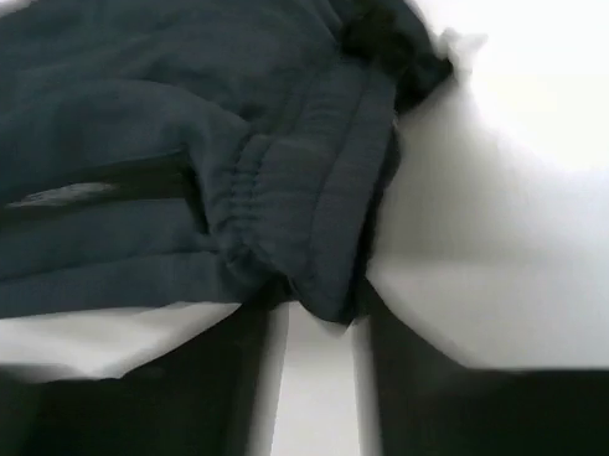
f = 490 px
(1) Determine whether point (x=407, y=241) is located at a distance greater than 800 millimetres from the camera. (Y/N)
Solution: N
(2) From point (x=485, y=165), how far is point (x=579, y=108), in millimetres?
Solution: The distance separating point (x=485, y=165) and point (x=579, y=108) is roughly 71 millimetres.
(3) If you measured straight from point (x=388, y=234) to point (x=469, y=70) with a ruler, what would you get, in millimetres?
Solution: The estimated distance from point (x=469, y=70) to point (x=388, y=234) is 136 millimetres.
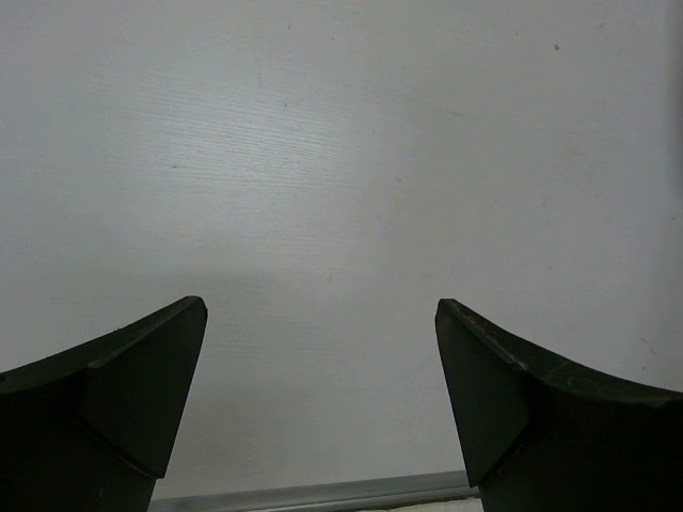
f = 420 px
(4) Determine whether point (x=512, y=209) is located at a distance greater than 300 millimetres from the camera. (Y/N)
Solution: Y
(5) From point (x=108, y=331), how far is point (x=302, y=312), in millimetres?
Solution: The distance separating point (x=108, y=331) and point (x=302, y=312) is roughly 166 millimetres.
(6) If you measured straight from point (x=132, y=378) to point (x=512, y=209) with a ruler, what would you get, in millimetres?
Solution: The estimated distance from point (x=512, y=209) to point (x=132, y=378) is 445 millimetres.
